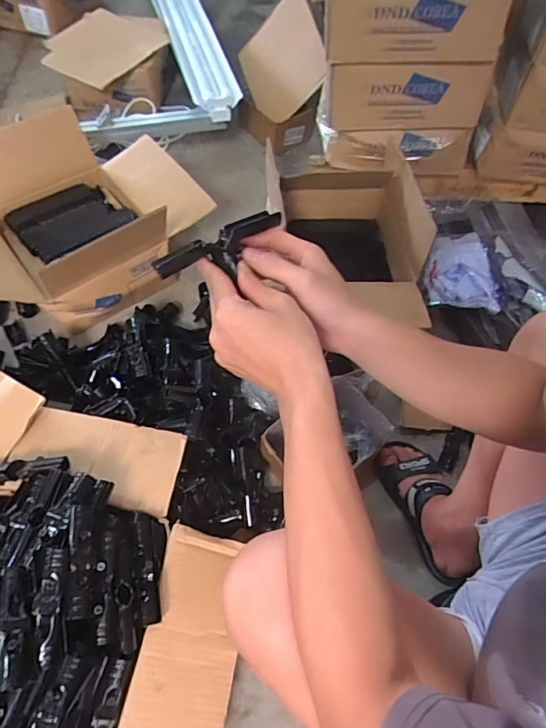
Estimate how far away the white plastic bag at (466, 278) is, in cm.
102.3
